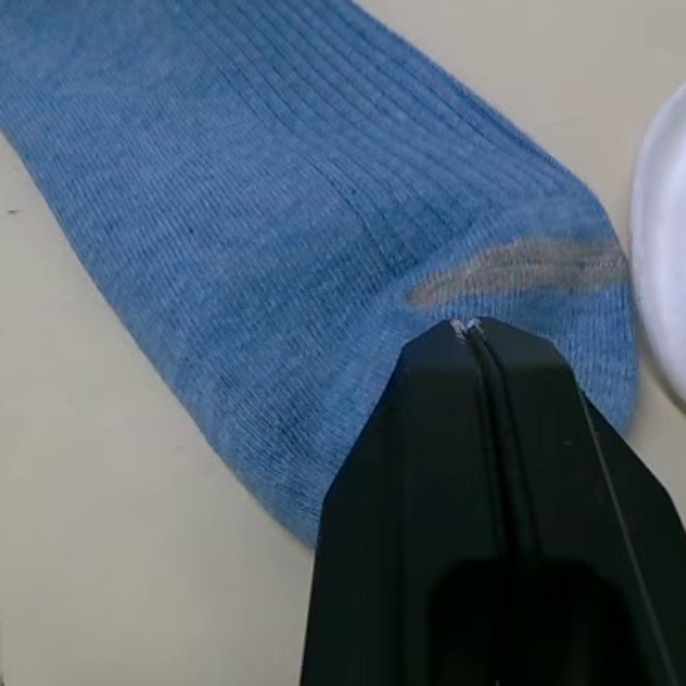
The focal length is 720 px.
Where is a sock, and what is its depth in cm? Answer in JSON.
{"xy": [277, 189], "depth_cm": 12.9}
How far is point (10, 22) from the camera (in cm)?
15.2
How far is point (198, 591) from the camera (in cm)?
10.0
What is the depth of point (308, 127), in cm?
14.1
